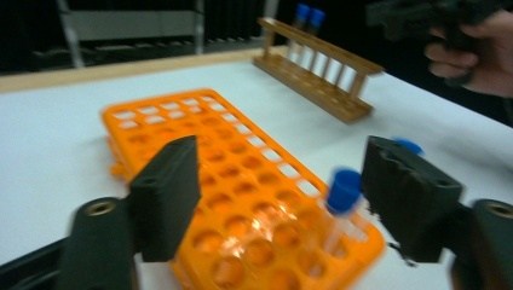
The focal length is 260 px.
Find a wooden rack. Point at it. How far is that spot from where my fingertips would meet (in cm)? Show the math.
Where the fingertips would meet: at (278, 162), depth ≈ 11.4 cm
Wooden rack: at (339, 100), depth ≈ 42.0 cm
Ahead = object depth - fingertip depth = 42.0 - 11.4 = 30.6 cm
Right of the fingertips ≈ 12.3 cm
Down from the fingertips ≈ -7.9 cm
Distance = sqrt(ahead^2 + right^2 + down^2) = sqrt(30.6^2 + 12.3^2 + (-7.9)^2) = 33.9 cm
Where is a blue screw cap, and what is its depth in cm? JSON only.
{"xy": [305, 13], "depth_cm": 41.7}
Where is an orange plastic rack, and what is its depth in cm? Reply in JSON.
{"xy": [252, 249], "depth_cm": 16.1}
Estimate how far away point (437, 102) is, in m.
0.518
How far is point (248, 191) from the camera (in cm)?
19.7
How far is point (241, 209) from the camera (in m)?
0.180
